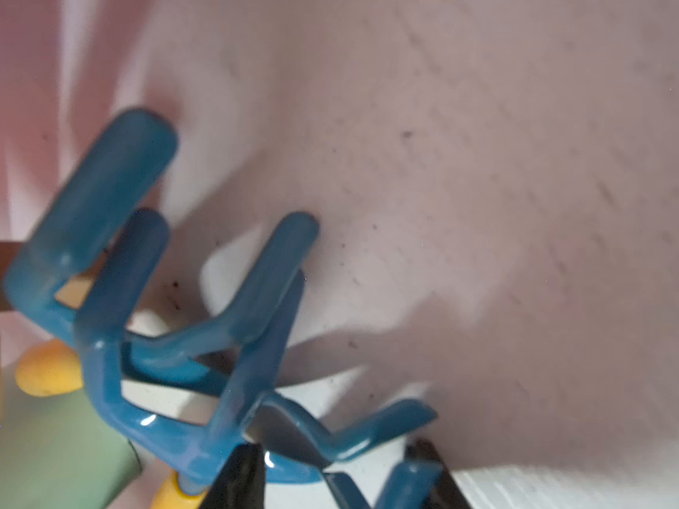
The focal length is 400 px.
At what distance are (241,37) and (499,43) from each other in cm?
4.3

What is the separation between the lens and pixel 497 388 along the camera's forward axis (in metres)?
0.078

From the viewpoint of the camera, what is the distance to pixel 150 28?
0.252 ft

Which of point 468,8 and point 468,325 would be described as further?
point 468,325

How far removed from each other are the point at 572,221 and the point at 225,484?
0.074 metres

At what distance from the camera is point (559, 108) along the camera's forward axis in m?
0.050

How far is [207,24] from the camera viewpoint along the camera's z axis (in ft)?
0.230

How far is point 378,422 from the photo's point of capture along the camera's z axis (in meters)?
0.093

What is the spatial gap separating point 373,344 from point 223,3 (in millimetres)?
70

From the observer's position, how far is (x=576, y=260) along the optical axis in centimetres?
5.8

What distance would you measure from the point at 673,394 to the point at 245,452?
0.256ft

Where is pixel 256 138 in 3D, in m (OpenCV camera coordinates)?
(-0.016, -0.021, 0.077)

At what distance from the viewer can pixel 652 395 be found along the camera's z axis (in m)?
0.062

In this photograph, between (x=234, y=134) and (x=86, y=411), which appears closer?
(x=234, y=134)

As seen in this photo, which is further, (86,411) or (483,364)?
(86,411)

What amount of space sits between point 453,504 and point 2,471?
0.233m

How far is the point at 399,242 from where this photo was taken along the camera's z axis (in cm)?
7.3

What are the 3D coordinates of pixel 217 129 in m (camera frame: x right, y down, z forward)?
(-0.025, -0.024, 0.081)

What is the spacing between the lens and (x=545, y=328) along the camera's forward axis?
2.62 inches

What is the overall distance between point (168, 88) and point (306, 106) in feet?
0.113

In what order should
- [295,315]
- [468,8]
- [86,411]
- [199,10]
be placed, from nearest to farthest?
1. [468,8]
2. [199,10]
3. [295,315]
4. [86,411]

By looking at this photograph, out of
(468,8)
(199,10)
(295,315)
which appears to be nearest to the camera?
(468,8)

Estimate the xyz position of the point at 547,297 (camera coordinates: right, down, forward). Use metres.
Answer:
(0.033, 0.006, 0.063)
